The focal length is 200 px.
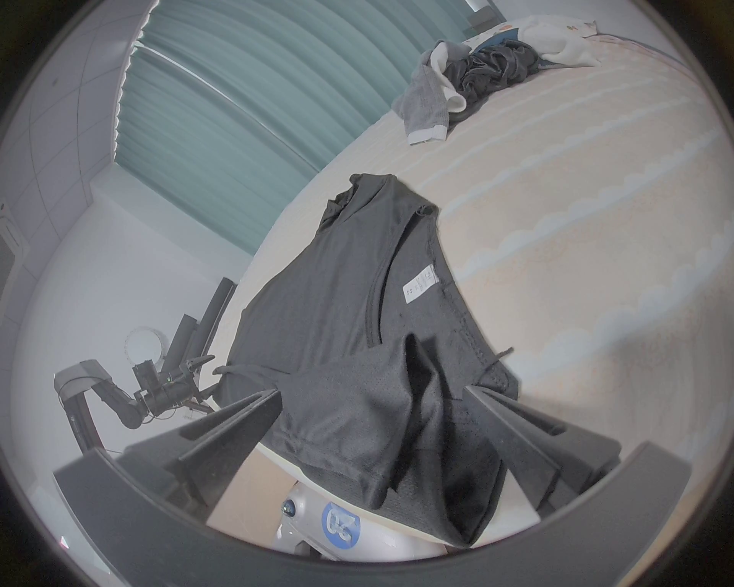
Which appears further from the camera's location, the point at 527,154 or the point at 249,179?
the point at 249,179

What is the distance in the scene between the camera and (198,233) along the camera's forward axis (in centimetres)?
198.3

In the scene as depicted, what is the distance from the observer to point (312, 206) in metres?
0.661

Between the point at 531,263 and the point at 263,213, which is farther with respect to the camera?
the point at 263,213

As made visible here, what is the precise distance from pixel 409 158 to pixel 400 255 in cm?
22.7

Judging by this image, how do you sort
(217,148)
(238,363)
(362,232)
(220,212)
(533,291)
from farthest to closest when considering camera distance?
(220,212)
(217,148)
(238,363)
(362,232)
(533,291)

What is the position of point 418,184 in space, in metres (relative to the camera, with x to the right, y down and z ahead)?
(0.068, -0.145, 0.238)

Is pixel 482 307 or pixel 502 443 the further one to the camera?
pixel 482 307

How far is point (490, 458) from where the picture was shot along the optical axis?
67 mm

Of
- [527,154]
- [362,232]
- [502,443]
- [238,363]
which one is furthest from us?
[238,363]

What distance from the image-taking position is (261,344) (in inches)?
12.92

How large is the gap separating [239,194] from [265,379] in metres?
2.246

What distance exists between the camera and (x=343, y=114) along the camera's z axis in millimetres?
1155

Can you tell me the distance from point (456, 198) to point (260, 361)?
1.166 ft

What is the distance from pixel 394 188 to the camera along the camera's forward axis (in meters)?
0.232

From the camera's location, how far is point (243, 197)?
1.780m

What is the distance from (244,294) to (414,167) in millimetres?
801

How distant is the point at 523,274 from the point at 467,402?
8.2cm

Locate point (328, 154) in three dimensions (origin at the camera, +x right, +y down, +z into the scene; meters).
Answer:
(-0.315, -1.152, 1.425)

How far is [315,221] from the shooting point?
0.501 m

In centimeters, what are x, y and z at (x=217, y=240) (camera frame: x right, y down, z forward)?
(-194.9, -69.7, 216.3)

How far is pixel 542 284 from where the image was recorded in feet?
0.298

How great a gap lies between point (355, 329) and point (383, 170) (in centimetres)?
32.6
